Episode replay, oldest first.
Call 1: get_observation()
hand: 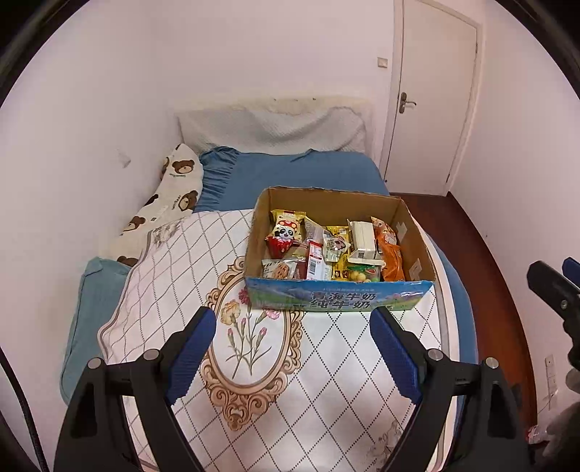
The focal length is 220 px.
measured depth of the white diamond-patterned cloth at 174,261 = 48.7 cm
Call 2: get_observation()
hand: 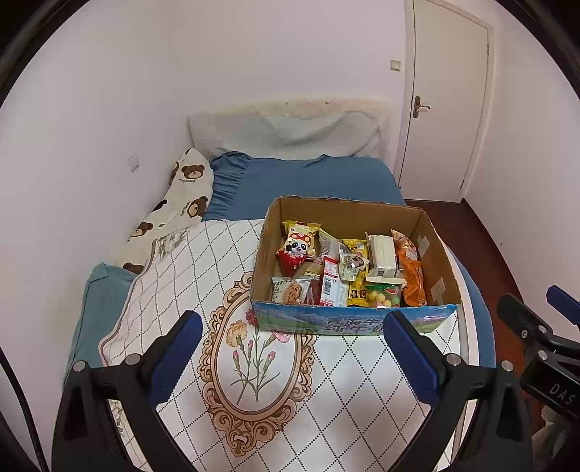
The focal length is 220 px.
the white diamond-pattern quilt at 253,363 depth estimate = 33.4 cm
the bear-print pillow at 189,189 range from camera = 119.5 cm
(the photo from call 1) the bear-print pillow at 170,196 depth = 115.1 cm
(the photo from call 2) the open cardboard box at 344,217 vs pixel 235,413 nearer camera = pixel 235,413
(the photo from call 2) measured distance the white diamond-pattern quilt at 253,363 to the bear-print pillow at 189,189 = 115.2 cm
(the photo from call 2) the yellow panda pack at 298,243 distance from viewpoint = 43.9 cm
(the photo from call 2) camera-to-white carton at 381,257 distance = 37.3 cm
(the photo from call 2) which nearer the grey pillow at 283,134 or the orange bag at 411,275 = the orange bag
